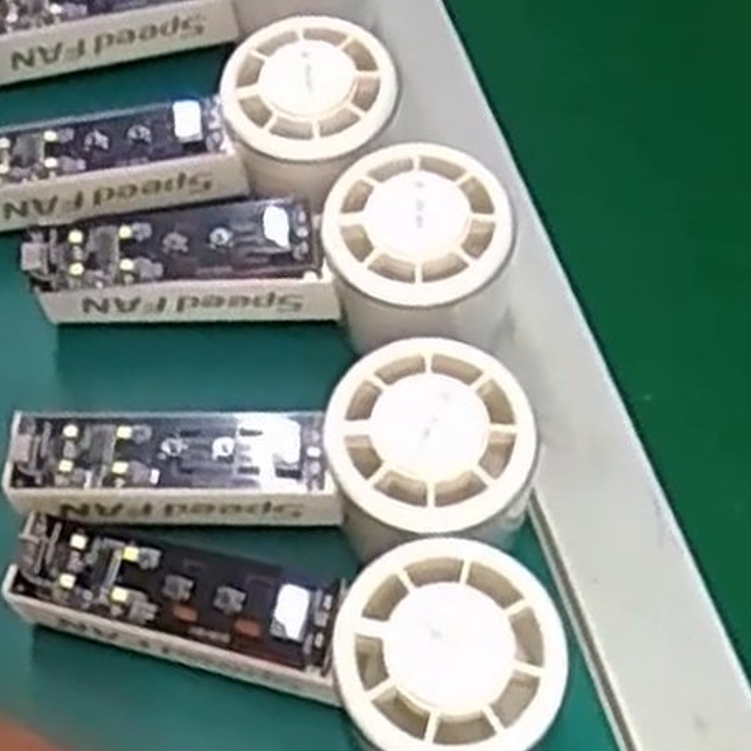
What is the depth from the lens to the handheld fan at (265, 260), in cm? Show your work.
Opposite edges: (22, 266), (515, 241)
Actual span parallel to the image plane: about 15.7 cm
Span in pixels = sqrt((515 - 22)^2 + (266 - 241)^2) = 494 px
Focal length: about 1280 px
Depth = focal length * actual span / span in pixels = 1280 * 15.7 / 494 = 40.7 cm
